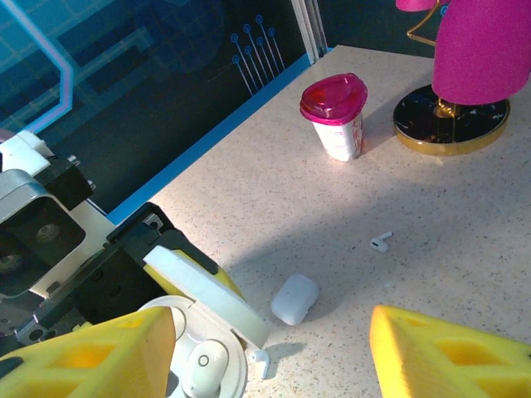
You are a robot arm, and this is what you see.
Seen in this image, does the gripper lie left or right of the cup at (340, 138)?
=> Left.
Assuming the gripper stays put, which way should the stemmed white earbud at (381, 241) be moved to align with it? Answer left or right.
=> Left.
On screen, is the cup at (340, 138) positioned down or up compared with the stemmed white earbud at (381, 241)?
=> Up.
